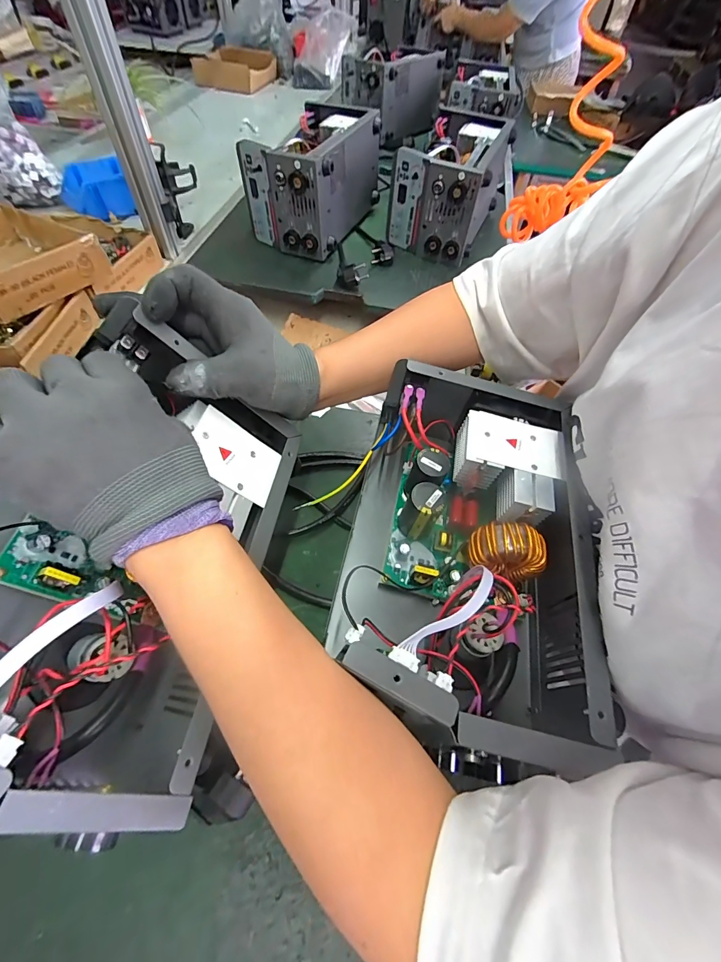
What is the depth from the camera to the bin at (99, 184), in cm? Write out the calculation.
Edges: (61, 196), (132, 196)
Actual span across the line of sight ≈ 14.3 cm
Span in pixels = 132 - 61 = 71 px
Focal length ≈ 390 px
Depth = focal length × actual span / span in pixels = 390 × 14.3 / 71 = 78.5 cm
